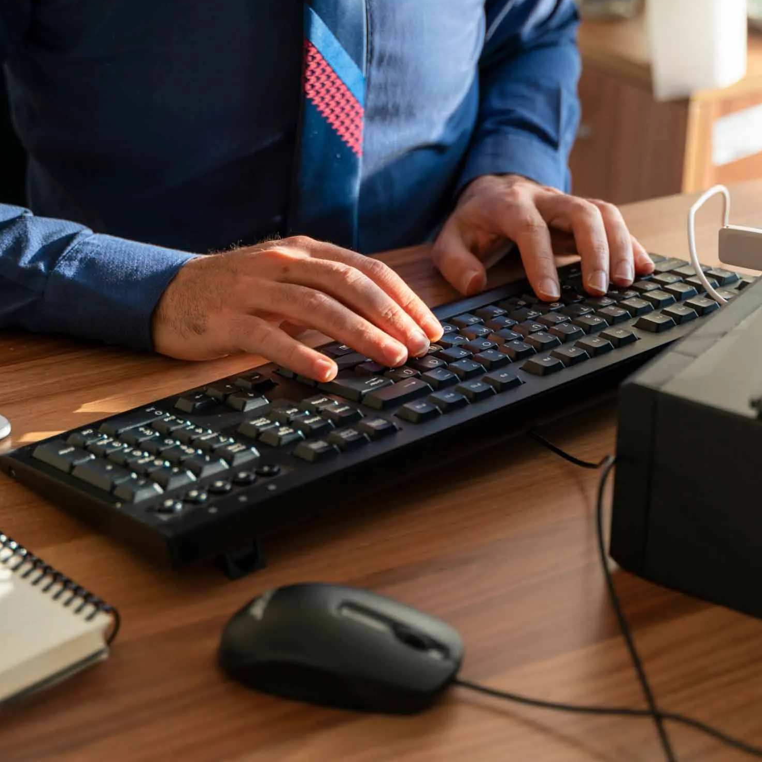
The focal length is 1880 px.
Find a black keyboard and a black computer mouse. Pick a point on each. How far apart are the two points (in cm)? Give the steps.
Black keyboard: at (356, 419), depth ≈ 90.5 cm
Black computer mouse: at (341, 647), depth ≈ 76.7 cm
Gap in the image plane ≈ 8.4 cm
Depth gap = 90.5 − 76.7 = 13.8 cm
Total distance = √(gap in the image plane² + depth gap²) = √(8.4² + 13.8²) = 16.2 cm
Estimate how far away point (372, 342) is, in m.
0.967
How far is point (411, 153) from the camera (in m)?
1.379
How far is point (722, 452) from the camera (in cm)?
81.2
